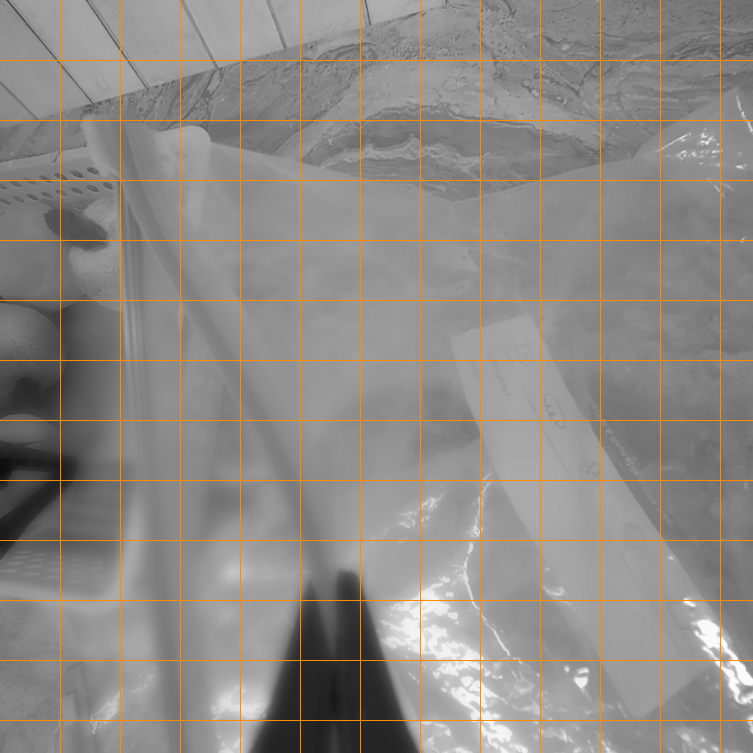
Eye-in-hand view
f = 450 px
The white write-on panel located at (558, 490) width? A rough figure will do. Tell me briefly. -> 56 millimetres
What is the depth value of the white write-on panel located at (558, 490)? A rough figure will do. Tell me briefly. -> Approximately 242 millimetres.
